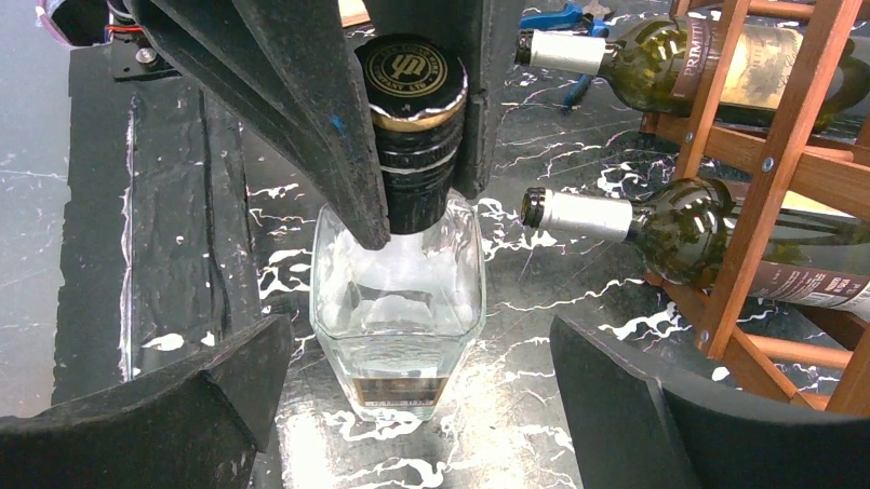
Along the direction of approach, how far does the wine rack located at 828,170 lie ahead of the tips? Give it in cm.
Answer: 9.0
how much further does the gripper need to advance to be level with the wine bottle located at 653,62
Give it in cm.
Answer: 26.4
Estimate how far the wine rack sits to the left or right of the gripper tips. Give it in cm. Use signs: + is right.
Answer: +19.2
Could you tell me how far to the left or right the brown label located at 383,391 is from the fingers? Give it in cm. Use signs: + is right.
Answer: -1.6
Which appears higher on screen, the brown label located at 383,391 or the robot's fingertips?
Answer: the robot's fingertips
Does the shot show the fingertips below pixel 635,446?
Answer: no
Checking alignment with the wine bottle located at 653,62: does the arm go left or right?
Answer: right
